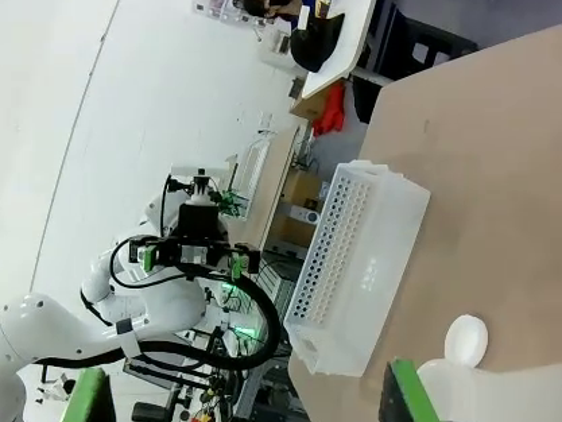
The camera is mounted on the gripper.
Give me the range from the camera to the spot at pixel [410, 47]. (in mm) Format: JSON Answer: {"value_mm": 2149}
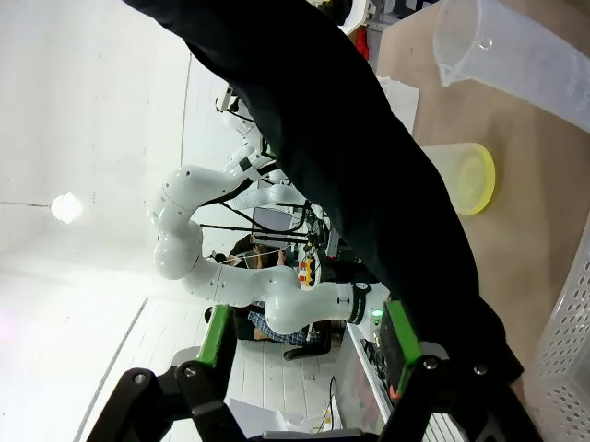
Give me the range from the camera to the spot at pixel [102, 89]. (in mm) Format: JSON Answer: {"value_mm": 3491}
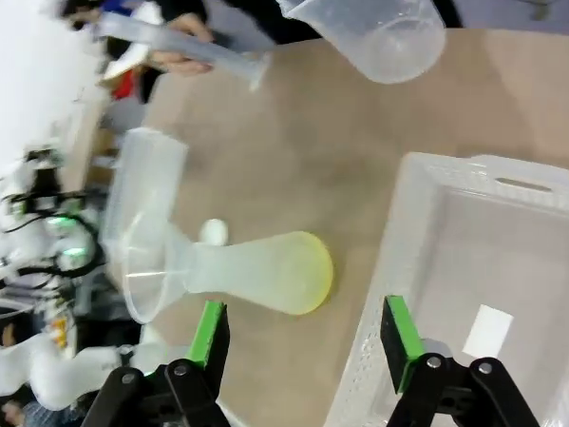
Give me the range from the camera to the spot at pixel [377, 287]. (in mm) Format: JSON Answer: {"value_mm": 285}
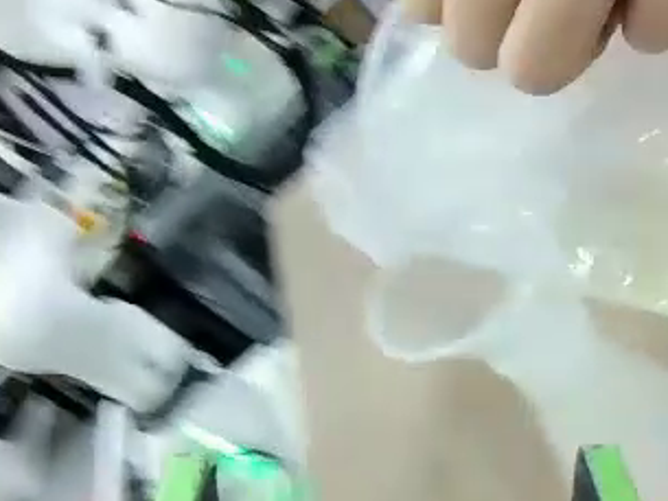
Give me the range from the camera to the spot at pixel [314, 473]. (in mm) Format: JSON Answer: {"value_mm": 662}
